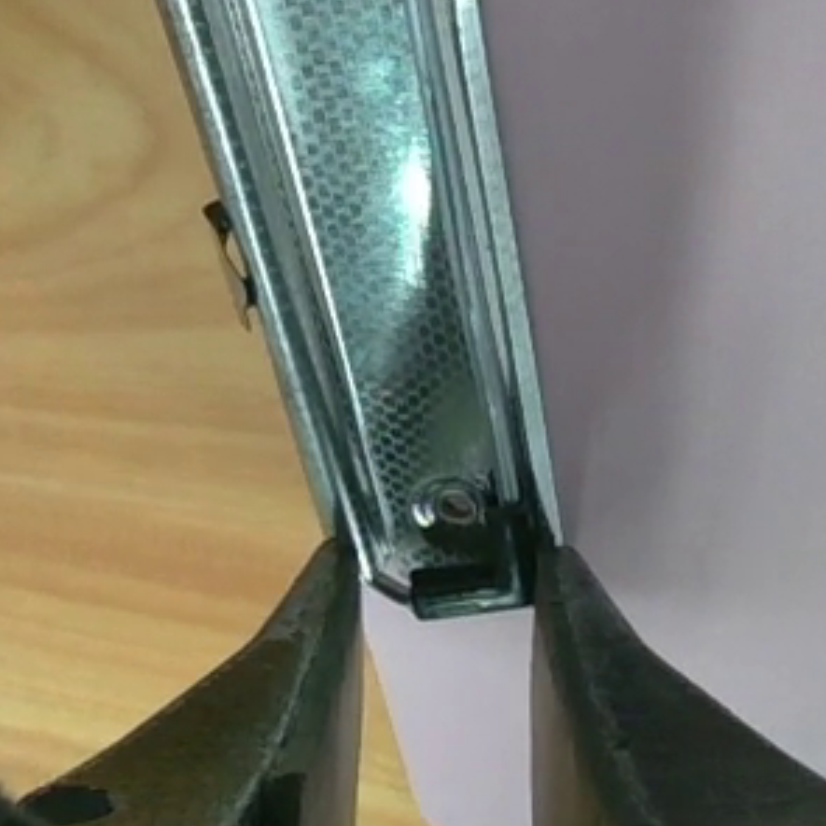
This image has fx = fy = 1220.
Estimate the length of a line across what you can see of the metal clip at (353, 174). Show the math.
Real size ~ 2.8 cm
Edge pixels: (223, 195), (500, 152)
Size in the image = sqrt((500 - 223)**2 + (195 - 152)**2) = 280 px
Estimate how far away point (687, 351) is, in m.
0.13
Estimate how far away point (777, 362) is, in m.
0.13
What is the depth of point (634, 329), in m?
0.13
